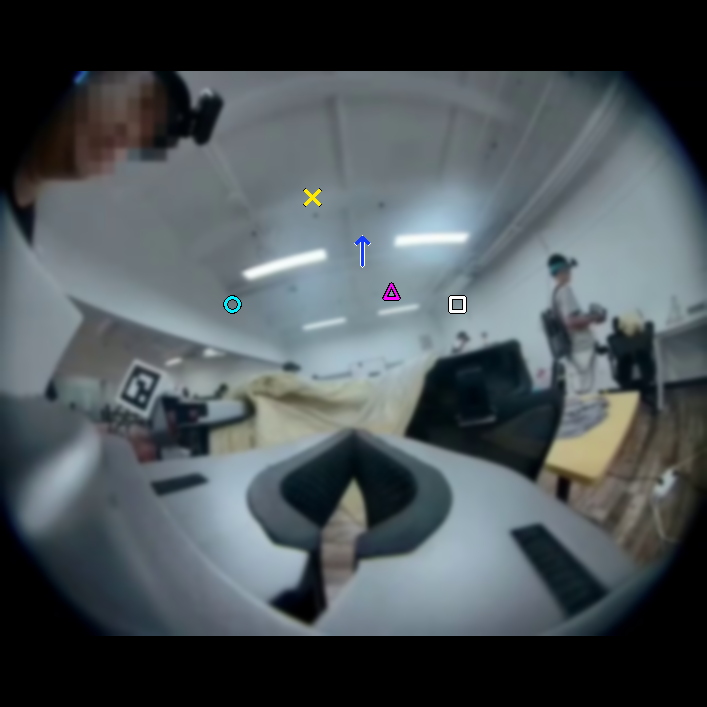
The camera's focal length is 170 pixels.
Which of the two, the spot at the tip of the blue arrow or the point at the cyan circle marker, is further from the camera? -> point at the cyan circle marker
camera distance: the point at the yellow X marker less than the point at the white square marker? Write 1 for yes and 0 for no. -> 1
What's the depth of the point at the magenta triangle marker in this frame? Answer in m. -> 4.81
